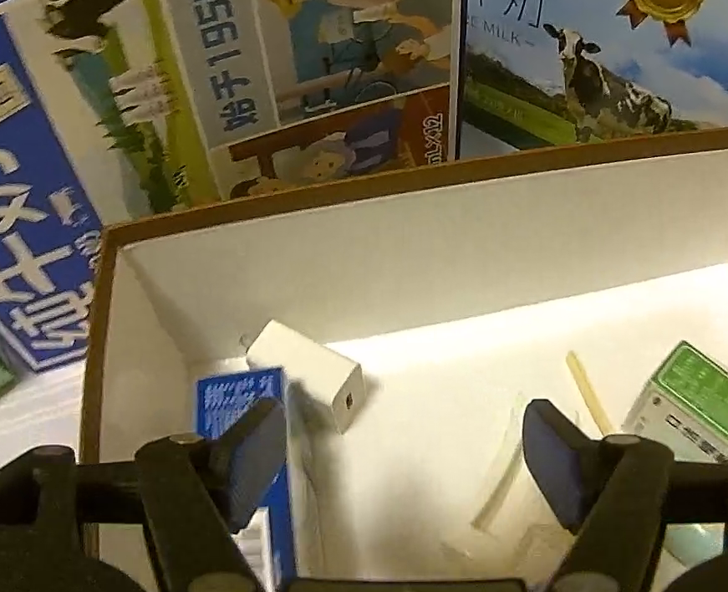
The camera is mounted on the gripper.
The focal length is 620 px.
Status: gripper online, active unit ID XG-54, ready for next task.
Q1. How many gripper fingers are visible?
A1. There are two gripper fingers visible.

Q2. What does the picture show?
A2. A black two-fingered gripper is held over an open white-lined box containing a few small items, with colorful printed cartons behind it.

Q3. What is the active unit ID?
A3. The active unit ID is XG-54.

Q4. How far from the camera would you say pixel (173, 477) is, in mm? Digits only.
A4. 90

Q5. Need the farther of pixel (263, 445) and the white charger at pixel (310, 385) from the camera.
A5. white charger at pixel (310, 385)

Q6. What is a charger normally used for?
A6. Charging electronic devices.

